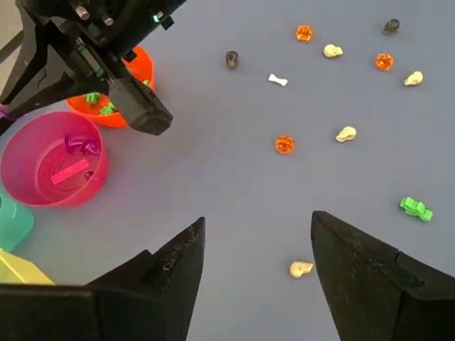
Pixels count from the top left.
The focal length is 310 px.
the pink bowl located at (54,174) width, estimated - 12.1cm
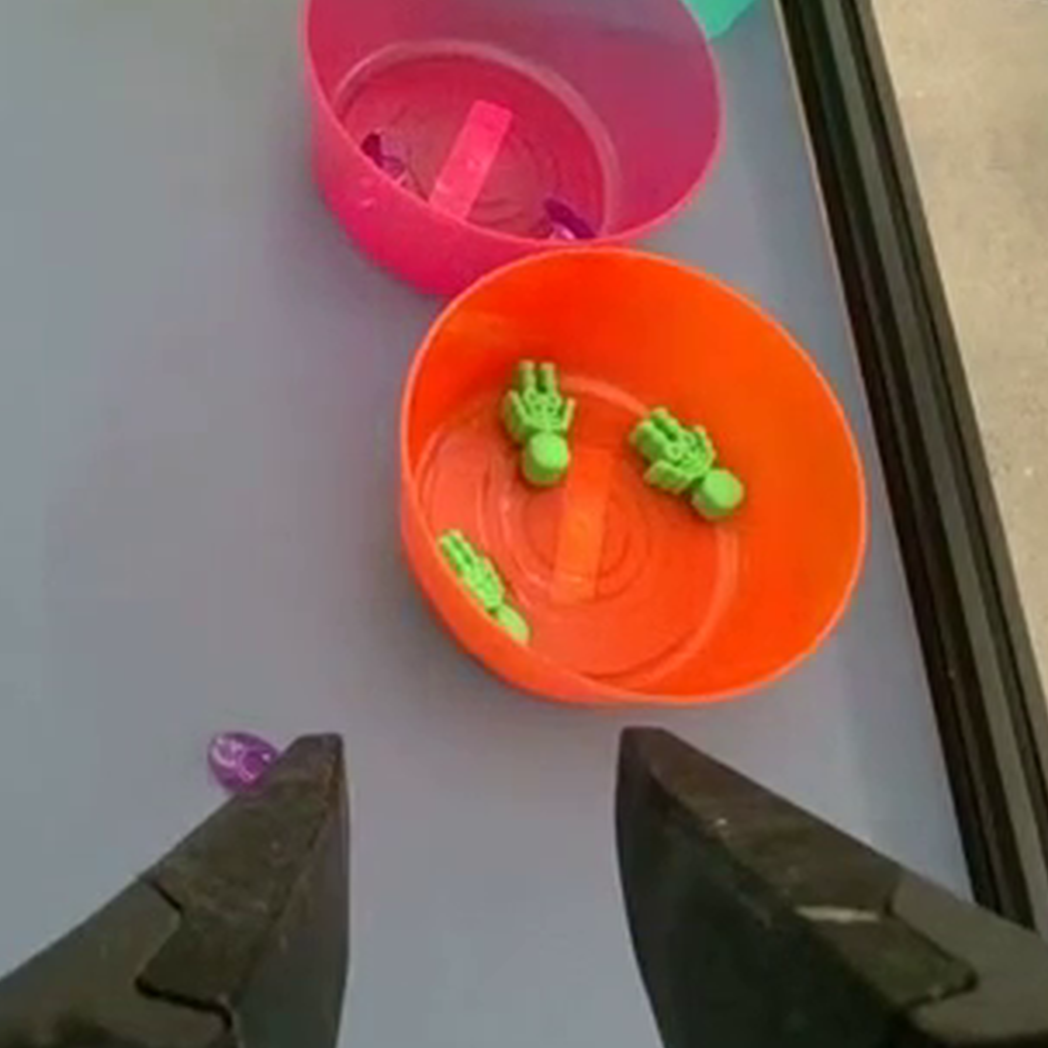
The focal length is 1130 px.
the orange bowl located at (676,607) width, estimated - 11.4cm
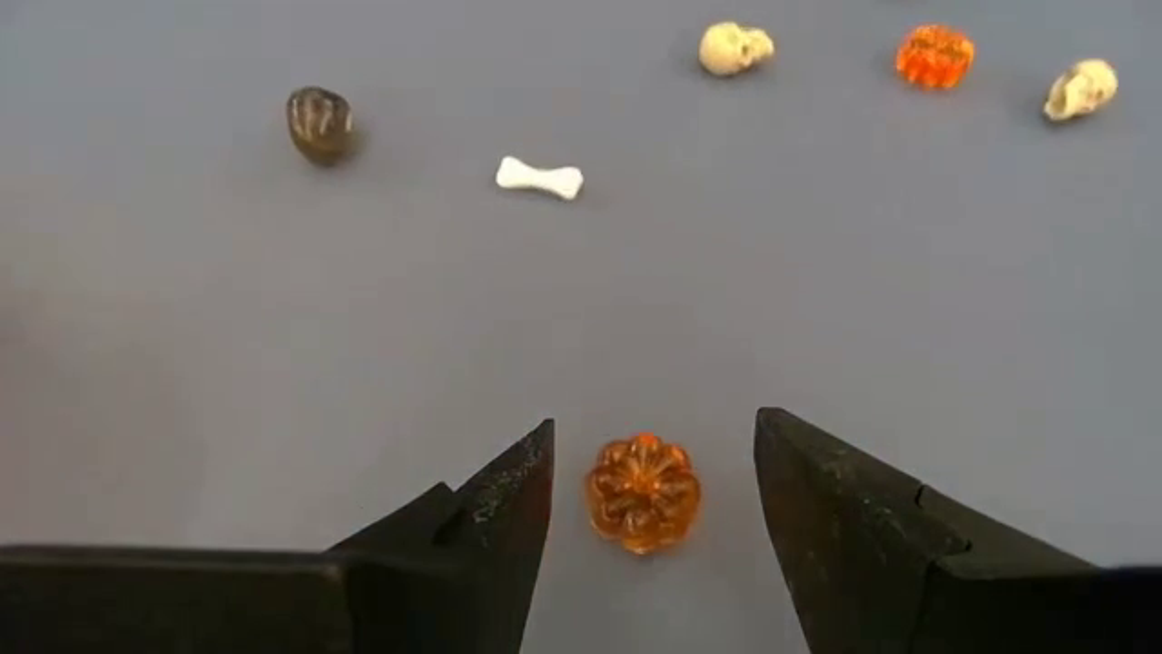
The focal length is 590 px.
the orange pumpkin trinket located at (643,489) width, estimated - 2.1cm
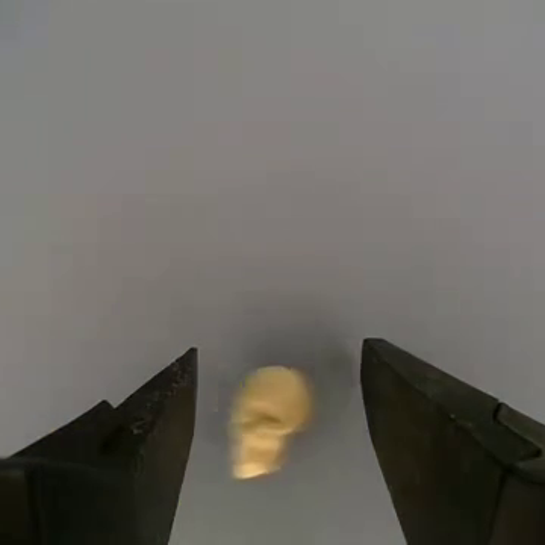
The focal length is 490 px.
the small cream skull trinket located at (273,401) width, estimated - 1.6cm
